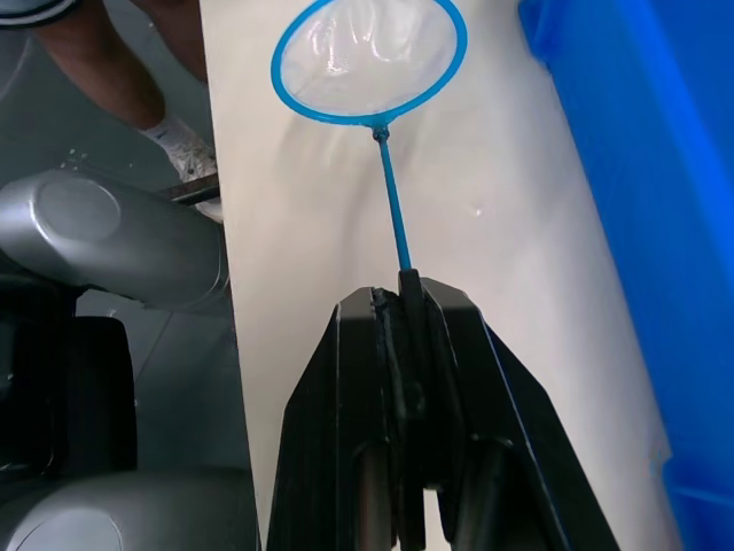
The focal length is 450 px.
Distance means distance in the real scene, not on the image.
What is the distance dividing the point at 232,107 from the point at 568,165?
18.7cm

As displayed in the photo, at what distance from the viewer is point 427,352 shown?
70 millimetres

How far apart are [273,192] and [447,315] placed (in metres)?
0.181

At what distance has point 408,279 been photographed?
3.40 inches

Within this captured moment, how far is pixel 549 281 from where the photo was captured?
196mm

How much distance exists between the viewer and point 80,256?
0.327 metres

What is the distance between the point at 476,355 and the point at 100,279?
0.362m

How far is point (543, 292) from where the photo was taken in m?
0.195

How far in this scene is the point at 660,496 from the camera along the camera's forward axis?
0.528ft

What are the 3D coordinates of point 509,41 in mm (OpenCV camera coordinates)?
(76, -122, 236)

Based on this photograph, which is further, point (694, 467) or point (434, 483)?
point (694, 467)

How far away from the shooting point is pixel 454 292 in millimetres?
81

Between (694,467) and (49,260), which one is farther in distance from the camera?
(49,260)

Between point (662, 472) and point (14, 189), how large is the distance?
16.56 inches

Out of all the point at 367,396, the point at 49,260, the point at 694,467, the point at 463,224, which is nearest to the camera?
the point at 367,396

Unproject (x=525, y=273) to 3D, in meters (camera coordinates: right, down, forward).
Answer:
(0.070, 0.001, 0.199)

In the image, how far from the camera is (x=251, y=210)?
236 millimetres

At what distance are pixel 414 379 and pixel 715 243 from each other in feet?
0.345

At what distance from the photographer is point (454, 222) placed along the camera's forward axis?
21.1 cm

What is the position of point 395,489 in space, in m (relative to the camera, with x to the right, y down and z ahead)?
(0.004, 0.030, 0.060)

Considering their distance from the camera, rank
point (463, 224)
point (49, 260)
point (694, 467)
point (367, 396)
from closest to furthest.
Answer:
1. point (367, 396)
2. point (694, 467)
3. point (463, 224)
4. point (49, 260)

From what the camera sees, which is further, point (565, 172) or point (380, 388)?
point (565, 172)

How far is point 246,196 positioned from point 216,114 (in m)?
0.061
